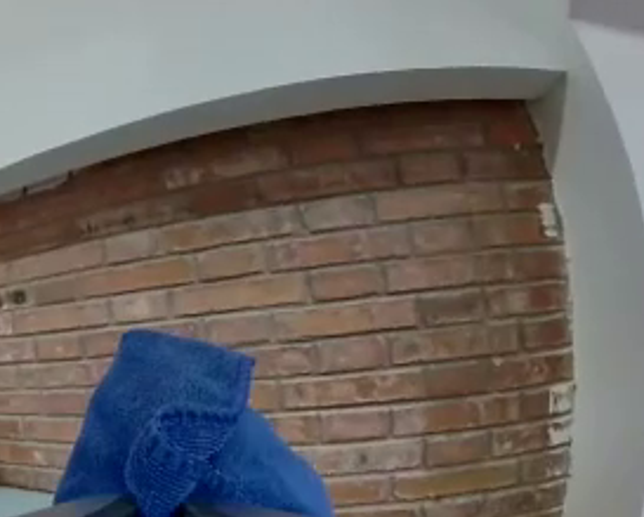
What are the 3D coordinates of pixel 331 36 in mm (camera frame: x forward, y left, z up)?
(547, -36, 337)

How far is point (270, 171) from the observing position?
65.1 centimetres

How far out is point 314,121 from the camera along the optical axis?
2.215ft

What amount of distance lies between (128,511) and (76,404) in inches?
25.70

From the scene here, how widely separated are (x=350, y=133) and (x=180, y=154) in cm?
31.2

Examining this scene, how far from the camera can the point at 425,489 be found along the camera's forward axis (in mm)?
596

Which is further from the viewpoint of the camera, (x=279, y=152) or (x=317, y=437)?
(x=279, y=152)

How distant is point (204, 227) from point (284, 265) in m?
0.157

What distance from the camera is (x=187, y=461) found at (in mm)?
87

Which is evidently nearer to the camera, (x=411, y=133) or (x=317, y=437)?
(x=317, y=437)

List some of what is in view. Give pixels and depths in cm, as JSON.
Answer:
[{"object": "cloth", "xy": [175, 419], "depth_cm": 9.0}]

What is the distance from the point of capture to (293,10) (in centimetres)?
54.9

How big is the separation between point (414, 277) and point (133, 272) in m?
0.496

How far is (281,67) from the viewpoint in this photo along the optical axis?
0.530 metres

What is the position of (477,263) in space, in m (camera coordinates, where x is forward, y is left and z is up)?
(0.669, -0.272, -0.004)

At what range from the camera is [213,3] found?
1.772ft

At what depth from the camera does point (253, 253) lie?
0.624m

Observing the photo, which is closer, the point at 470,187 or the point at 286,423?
the point at 286,423
